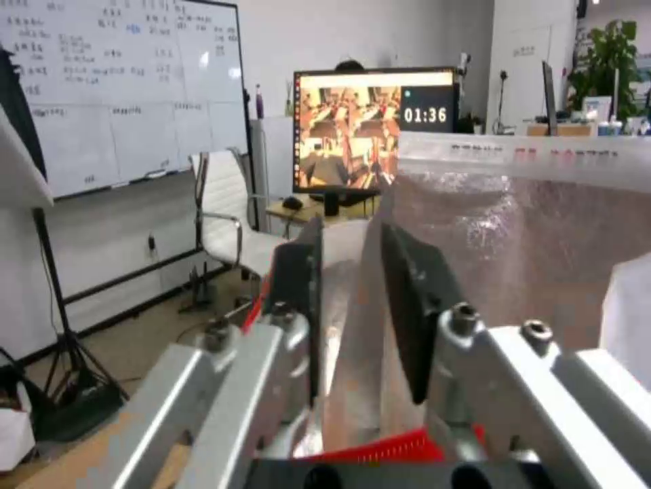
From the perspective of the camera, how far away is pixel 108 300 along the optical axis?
2461 millimetres

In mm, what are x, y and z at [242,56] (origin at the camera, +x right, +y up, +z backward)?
(-754, 1291, -2990)

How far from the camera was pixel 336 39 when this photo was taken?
149.85 inches

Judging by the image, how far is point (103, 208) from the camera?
7.932 ft

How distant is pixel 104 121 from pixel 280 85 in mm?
1652

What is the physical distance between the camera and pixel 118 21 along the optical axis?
2.169 meters

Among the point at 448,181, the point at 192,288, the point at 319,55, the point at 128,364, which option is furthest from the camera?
the point at 319,55

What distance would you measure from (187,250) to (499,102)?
4652 mm

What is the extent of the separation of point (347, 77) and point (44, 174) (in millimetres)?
1220

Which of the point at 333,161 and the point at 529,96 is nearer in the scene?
the point at 333,161

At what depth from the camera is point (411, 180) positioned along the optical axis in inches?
16.35

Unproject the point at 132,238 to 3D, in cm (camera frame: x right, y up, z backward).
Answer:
(-153.5, 3.9, -260.8)

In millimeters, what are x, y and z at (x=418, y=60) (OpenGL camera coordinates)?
(1456, 2154, -5117)

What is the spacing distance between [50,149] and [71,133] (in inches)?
5.47

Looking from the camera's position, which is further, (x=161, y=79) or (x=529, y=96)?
(x=529, y=96)

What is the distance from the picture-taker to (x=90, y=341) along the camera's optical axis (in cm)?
235.8

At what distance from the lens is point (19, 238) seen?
2.070 m

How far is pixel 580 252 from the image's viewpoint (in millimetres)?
318

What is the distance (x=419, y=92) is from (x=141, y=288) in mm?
2408

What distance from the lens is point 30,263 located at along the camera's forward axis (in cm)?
213.0

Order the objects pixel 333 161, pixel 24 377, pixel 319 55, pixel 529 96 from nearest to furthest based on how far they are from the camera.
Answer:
pixel 333 161 < pixel 24 377 < pixel 319 55 < pixel 529 96

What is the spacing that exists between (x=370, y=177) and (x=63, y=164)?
6.559ft

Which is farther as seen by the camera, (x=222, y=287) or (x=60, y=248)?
(x=222, y=287)
